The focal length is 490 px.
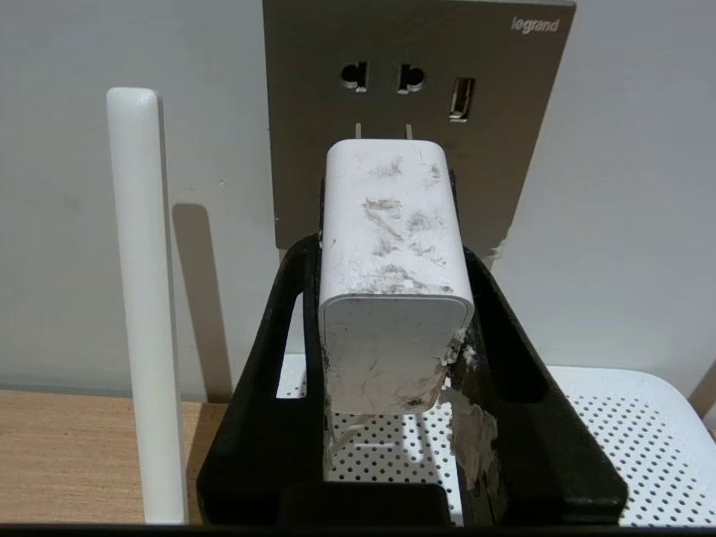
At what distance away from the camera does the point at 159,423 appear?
151 millimetres

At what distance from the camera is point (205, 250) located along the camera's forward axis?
19.4 cm

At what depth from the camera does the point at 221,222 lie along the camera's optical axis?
0.613 ft

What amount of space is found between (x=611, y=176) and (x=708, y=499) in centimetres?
12.7

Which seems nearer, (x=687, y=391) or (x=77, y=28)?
(x=77, y=28)

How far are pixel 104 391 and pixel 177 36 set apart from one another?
18.3 cm

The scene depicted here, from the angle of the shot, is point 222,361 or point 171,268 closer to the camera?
point 171,268

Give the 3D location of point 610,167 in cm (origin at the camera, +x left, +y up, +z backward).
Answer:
(-8.8, 3.6, -17.4)

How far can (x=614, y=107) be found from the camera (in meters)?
0.161

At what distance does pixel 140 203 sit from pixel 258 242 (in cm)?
6.5

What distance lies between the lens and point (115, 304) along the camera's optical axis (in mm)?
211

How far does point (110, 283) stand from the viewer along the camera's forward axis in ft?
0.671

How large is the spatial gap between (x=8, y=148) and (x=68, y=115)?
0.029 meters

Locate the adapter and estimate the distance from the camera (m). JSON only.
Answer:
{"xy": [391, 247], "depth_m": 0.096}

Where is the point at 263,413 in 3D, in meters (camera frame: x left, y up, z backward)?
(0.015, -0.023, -0.075)

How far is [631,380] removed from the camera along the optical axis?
0.230 meters

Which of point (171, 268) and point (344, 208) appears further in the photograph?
point (171, 268)

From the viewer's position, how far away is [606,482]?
0.067 m

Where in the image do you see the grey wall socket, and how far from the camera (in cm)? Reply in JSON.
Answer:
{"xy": [503, 149], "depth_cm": 16.1}
